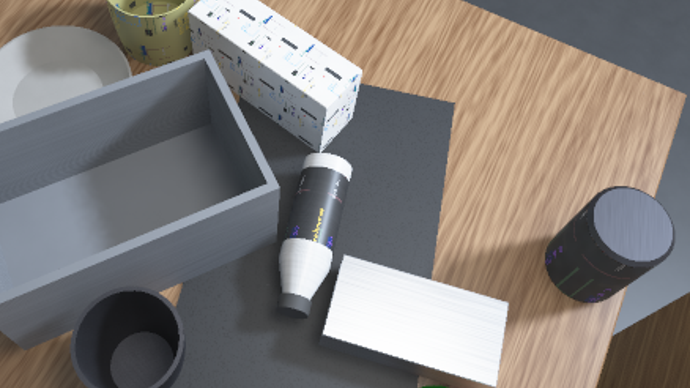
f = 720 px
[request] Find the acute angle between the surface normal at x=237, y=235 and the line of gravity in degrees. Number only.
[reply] 90
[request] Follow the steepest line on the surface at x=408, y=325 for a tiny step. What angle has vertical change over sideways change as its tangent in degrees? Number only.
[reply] 0
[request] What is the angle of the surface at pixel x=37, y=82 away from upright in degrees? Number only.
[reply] 90
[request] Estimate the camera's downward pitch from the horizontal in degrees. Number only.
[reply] 65
